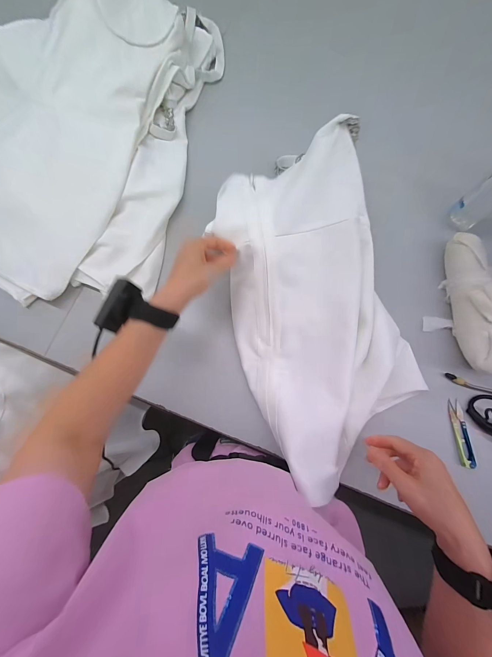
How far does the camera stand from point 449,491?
0.906 ft

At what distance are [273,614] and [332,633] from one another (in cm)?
3.9

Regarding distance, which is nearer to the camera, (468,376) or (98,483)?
(468,376)

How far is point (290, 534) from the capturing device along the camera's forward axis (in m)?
0.222

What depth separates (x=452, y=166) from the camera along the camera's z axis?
6.020ft

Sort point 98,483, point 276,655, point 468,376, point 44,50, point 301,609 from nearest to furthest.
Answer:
1. point 276,655
2. point 301,609
3. point 468,376
4. point 44,50
5. point 98,483

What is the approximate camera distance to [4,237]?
48.6cm

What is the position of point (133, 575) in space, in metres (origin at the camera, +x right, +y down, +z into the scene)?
(-0.073, 0.160, 0.168)

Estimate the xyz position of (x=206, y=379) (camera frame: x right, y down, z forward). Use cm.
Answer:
(-7.3, 9.4, 47.5)

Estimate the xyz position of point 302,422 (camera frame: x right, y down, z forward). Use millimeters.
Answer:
(84, 139, 382)

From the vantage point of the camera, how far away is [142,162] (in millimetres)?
513

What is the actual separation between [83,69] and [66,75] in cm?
3.3

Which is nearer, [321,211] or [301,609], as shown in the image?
[301,609]

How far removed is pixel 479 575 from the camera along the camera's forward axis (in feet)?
0.803

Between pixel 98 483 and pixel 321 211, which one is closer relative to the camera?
pixel 321 211

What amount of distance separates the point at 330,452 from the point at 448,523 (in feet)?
0.451

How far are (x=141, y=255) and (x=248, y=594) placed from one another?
1.606ft

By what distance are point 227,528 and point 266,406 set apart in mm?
212

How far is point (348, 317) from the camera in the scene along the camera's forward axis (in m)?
0.403

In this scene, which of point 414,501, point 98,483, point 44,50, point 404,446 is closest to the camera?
point 414,501

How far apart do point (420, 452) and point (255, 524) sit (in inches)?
9.03

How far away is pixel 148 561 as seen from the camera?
178 mm

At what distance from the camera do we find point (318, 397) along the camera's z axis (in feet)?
1.283
